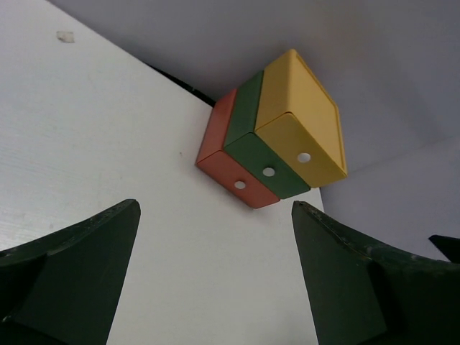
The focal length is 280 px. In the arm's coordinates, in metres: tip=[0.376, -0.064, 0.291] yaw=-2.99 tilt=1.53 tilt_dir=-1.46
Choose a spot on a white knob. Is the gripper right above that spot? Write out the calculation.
White knob: pixel (304, 157)
Going straight down, the gripper lands at: (39, 291)
Gap right in the image: about 0.268 m
Gap up in the image: about 0.229 m
Image right, in the arm's axes = (cos(yaw), sin(yaw)) = (cos(-2.99), sin(-2.99)) = (-0.989, -0.151)
Image up, in the arm's axes = (-sin(yaw), cos(yaw)) = (0.151, -0.989)
Move = gap right * image right + gap up * image up = 0.268 * (-0.989, -0.151) + 0.229 * (0.151, -0.989) = (-0.230, -0.267) m
New position = tip + move = (0.376, -0.064) + (-0.230, -0.267) = (0.146, -0.331) m
Length of the move = sqrt((-0.230)^2 + (-0.267)^2) = 0.352 m
Lined up (within 0.02 m)? 0.352 >= 0.02, so no
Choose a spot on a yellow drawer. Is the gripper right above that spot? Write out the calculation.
Yellow drawer: pixel (297, 122)
Going straight down, the gripper lands at: (39, 291)
Gap right in the image: about 0.204 m
Gap up in the image: about 0.245 m
Image right, in the arm's axes = (cos(yaw), sin(yaw)) = (cos(-2.99), sin(-2.99)) = (-0.989, -0.151)
Image up, in the arm's axes = (-sin(yaw), cos(yaw)) = (0.151, -0.989)
Move = gap right * image right + gap up * image up = 0.204 * (-0.989, -0.151) + 0.245 * (0.151, -0.989) = (-0.165, -0.273) m
New position = tip + move = (0.376, -0.064) + (-0.165, -0.273) = (0.211, -0.337) m
Length of the move = sqrt((-0.165)^2 + (-0.273)^2) = 0.319 m
Lined up (within 0.02 m)? 0.319 >= 0.02, so no
